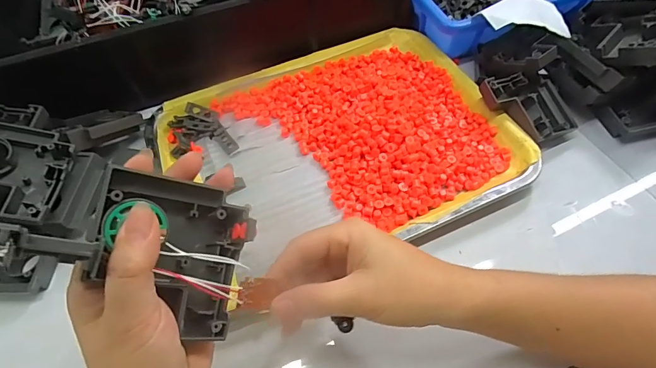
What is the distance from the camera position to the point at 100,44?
1.264 feet

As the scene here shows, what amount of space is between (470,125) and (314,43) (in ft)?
0.692

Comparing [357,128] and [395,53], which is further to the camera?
[395,53]

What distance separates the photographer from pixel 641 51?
35.7 centimetres

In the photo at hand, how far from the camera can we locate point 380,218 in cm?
34.5

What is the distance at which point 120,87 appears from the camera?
42.1cm

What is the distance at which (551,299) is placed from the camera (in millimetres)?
228

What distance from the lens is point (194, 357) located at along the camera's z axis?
8.20 inches

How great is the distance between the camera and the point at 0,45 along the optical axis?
450 millimetres

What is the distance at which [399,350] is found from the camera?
0.945 feet

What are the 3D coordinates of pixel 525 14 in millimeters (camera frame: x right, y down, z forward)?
(205, -176, 393)

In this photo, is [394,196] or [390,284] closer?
[390,284]

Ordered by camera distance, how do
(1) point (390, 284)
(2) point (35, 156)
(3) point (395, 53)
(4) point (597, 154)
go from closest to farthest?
(1) point (390, 284), (2) point (35, 156), (4) point (597, 154), (3) point (395, 53)

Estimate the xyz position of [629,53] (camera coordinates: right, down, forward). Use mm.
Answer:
(294, -127, 370)

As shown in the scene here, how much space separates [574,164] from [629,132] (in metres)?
0.062

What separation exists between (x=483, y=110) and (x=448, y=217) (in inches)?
5.73

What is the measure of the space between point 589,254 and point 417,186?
6.24 inches

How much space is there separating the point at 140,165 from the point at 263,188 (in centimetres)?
17.7

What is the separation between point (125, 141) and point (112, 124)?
59mm

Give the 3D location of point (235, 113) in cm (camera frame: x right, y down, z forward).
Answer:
(-10.5, -8.0, 42.9)

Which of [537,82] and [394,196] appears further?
[537,82]

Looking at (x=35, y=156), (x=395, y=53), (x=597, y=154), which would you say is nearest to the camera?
(x=35, y=156)

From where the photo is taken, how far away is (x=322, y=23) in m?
0.459
